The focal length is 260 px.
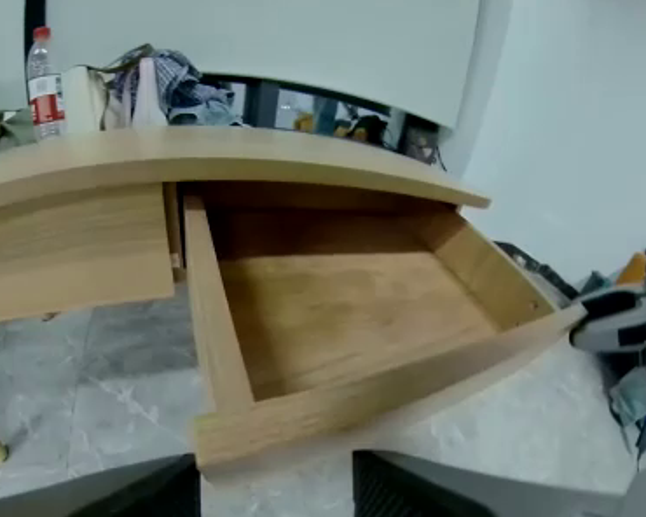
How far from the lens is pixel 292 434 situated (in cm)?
6.8

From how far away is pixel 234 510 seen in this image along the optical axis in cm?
27.3

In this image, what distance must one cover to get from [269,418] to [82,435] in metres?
0.53

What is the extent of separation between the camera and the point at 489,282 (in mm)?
312

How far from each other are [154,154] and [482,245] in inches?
14.11

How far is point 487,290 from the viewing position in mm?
312

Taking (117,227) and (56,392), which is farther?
(56,392)

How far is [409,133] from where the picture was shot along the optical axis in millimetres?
1282

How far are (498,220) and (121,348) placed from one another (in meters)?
2.01

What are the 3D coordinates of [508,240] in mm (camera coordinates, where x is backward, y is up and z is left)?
(-1804, 178, -1338)

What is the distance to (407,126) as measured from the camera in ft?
4.26

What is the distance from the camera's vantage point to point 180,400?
41.1 centimetres

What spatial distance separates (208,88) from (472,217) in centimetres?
142.0

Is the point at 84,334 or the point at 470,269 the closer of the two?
the point at 470,269

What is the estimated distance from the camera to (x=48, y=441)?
0.776 feet

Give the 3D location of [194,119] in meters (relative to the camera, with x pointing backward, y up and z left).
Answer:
(-0.660, 0.402, 0.334)

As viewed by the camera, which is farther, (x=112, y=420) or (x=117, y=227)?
(x=112, y=420)
